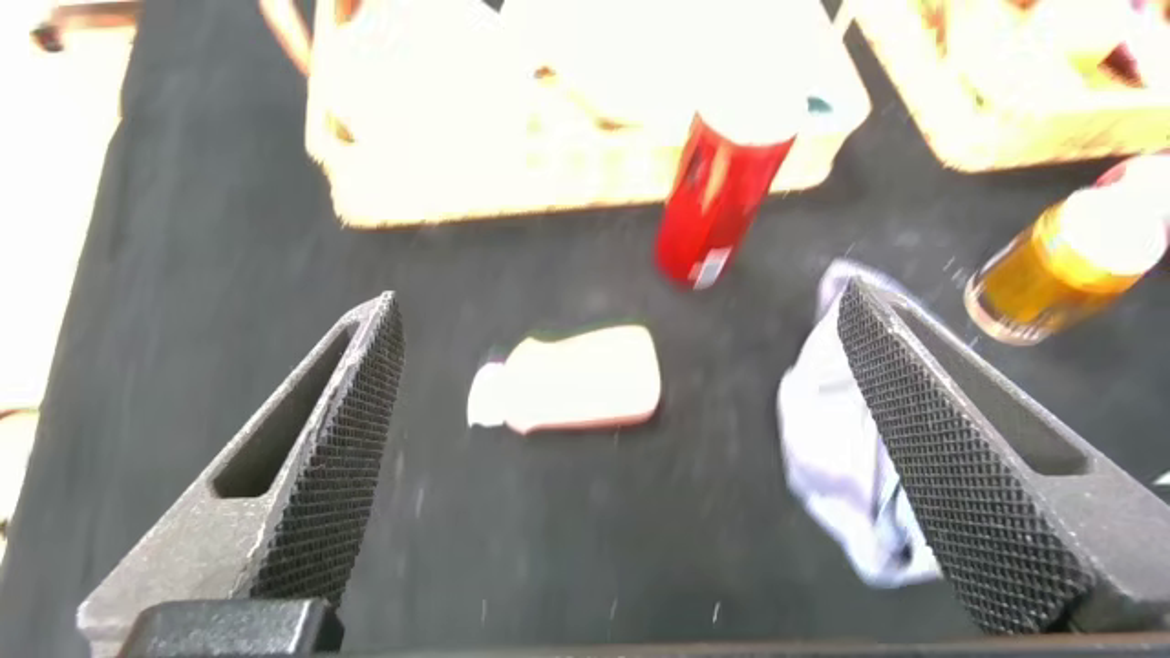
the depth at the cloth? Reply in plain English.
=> In camera coordinates, the cloth has a depth of 34 centimetres.
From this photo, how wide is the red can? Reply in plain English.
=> The width across the red can works out to 5 centimetres.
